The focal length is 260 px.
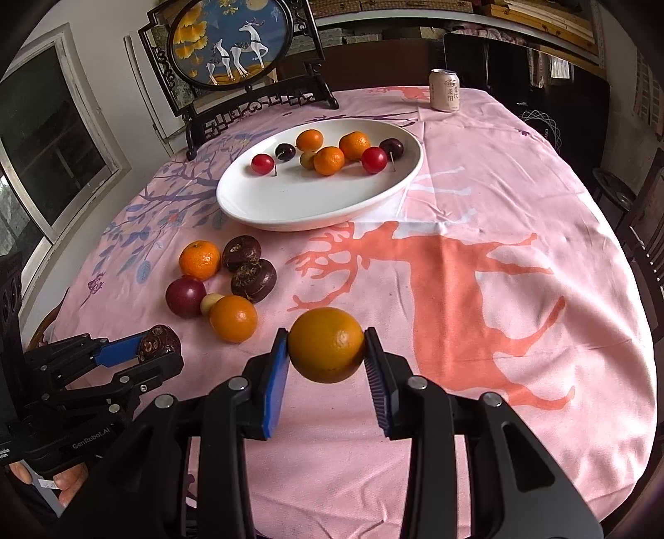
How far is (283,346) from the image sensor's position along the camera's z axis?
10.7 cm

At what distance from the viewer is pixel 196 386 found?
0.547ft

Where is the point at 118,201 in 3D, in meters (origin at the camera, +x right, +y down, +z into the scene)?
(-1.101, -0.362, 0.961)

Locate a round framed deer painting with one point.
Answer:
(233,42)

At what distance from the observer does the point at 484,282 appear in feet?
0.563

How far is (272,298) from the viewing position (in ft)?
0.690

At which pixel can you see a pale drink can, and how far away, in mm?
(445, 90), 371 mm

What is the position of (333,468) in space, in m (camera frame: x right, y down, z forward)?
(0.002, 0.112, 0.113)

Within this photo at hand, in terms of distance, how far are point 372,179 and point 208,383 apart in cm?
26.4

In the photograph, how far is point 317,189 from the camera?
285mm

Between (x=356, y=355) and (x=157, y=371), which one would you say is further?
(x=157, y=371)

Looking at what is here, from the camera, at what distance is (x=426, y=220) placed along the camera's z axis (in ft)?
0.744

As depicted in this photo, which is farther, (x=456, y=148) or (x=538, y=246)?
(x=456, y=148)

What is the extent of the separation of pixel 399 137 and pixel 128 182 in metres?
1.412

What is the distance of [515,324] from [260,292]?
198mm

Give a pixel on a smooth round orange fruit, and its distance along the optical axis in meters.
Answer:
[326,344], 0.106 meters

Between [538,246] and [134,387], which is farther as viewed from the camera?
[538,246]

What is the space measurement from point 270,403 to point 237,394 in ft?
0.036

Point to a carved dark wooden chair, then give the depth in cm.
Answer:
[257, 108], 53.6 cm

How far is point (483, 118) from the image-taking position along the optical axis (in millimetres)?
358

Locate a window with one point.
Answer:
[37, 158]

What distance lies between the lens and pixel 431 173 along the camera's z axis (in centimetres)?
27.1
